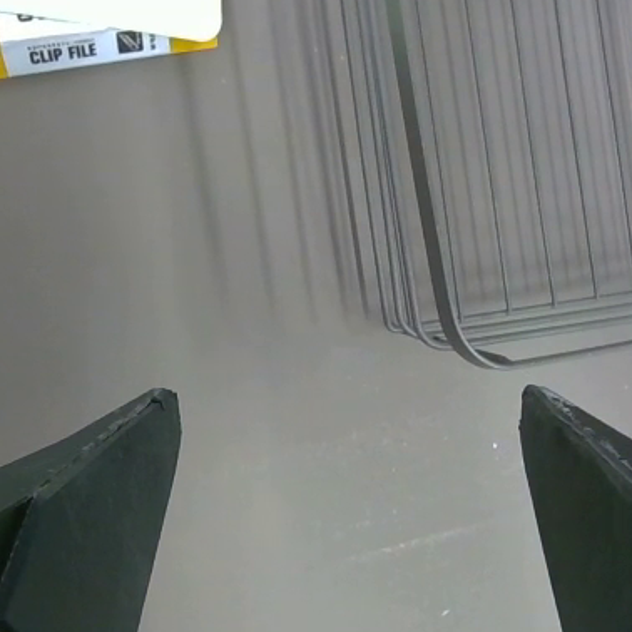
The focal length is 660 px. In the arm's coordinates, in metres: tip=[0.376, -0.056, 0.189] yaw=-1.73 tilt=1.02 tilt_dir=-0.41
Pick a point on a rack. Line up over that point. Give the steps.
Rack: pixel (540, 72)
Going straight down, the gripper lands at: (216, 396)
Error right in the image ≈ 0.186 m
Error up in the image ≈ 0.188 m
Image right, in the arm's axes = (cos(yaw), sin(yaw)) = (cos(-1.73), sin(-1.73)) = (-0.159, -0.987)
Image up, in the arm's axes = (-sin(yaw), cos(yaw)) = (0.987, -0.159)
Move = error right * image right + error up * image up = 0.186 * (-0.159, -0.987) + 0.188 * (0.987, -0.159) = (0.156, -0.213) m
Goal = tip + move = (0.376, -0.056) + (0.156, -0.213) = (0.532, -0.269) m
Length of the move = sqrt(0.156^2 + (-0.213)^2) = 0.264 m
Lined up already (within 0.02 m)? 0.264 >= 0.02, so no
